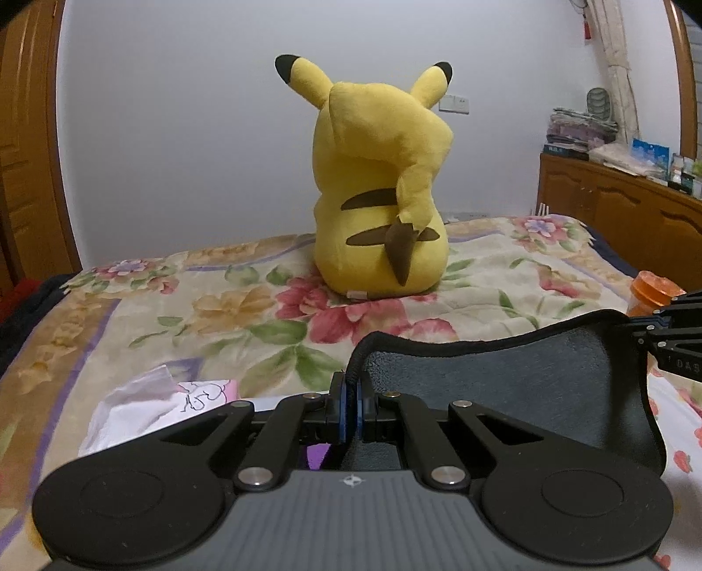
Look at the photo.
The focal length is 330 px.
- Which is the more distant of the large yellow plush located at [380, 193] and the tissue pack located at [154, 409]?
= large yellow plush
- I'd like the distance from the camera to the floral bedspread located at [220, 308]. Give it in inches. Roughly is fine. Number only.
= 20
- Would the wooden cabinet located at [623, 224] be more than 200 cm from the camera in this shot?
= No
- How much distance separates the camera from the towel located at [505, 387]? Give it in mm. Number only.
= 194
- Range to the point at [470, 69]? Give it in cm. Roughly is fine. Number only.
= 123
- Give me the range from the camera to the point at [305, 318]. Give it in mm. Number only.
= 467
